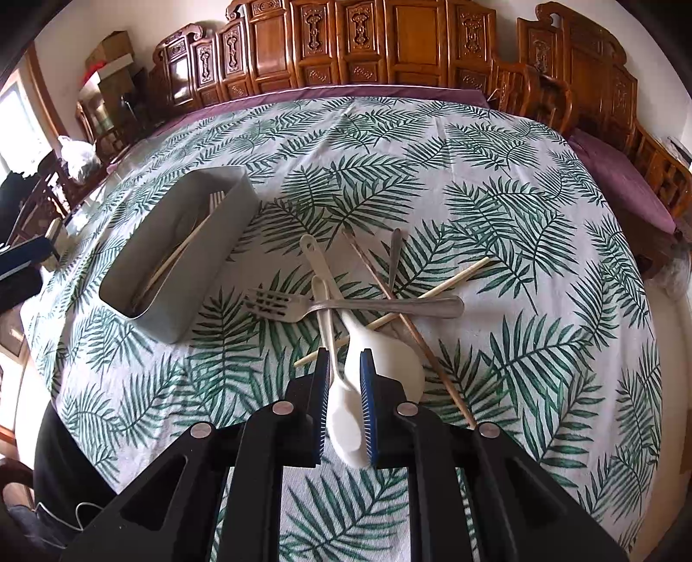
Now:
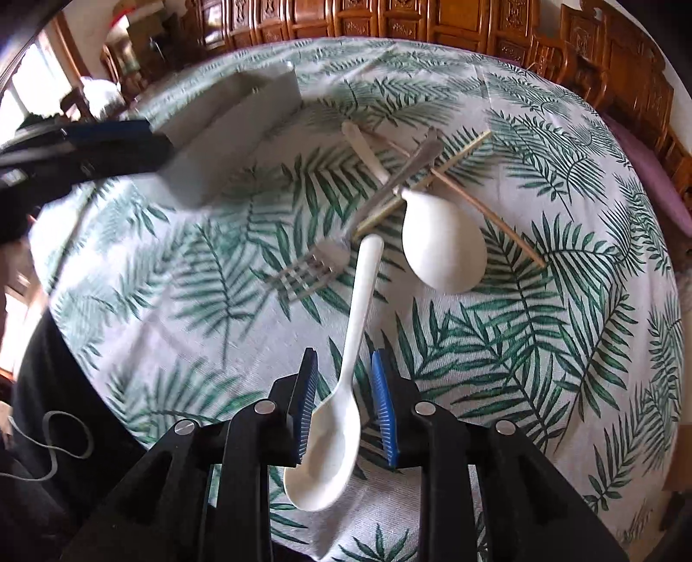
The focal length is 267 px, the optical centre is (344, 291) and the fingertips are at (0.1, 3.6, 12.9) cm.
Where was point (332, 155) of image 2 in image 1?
[291, 283]
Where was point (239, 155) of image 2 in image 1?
[204, 285]
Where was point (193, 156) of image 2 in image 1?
[162, 298]
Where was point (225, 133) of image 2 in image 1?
[187, 269]
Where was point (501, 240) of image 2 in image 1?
[456, 366]
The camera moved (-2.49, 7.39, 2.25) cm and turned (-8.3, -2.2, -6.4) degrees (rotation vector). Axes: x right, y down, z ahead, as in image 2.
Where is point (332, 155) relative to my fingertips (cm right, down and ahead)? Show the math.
Same point in image 1: (291, 283)
Lens distortion: too large to triangulate
Depth ≈ 21.0 cm
Right of the camera ≈ -1.1 cm
Down from the camera ≈ -11.8 cm
From the fingertips = (right, down, depth) − fingertips = (-1.1, -11.8, 21.0) − (0.1, 3.6, 12.9) = (-1.2, -15.4, 8.1) cm
Between the fingers? no
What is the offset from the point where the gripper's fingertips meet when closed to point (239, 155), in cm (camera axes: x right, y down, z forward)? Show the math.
Same point in image 1: (204, 285)
Lens distortion: too large to triangulate
Depth ≈ 21.5 cm
Right of the camera ≈ -10.0 cm
Down from the camera ≈ -12.9 cm
From the fingertips = (right, down, depth) − fingertips = (-10.0, -12.9, 21.5) − (0.1, 3.6, 12.9) = (-10.1, -16.5, 8.6) cm
Between the fingers? no
